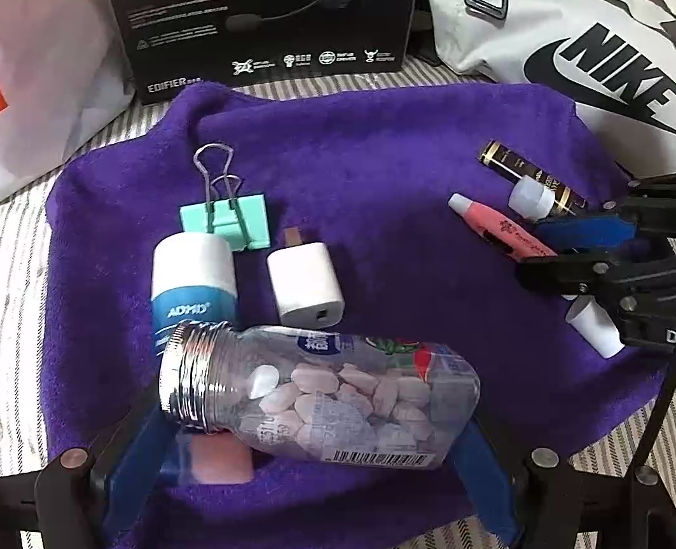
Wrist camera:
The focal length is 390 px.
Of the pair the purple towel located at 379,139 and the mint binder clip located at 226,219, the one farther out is the purple towel.
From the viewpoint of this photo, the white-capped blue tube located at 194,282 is 0.14m away.
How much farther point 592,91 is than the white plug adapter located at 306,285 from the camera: 0.06m.
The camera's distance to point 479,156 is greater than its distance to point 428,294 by 0.04m.
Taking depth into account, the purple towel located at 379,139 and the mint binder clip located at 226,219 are 0.11m apart.
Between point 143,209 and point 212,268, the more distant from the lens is point 143,209.
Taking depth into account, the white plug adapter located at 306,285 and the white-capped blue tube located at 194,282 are 0.04m apart.
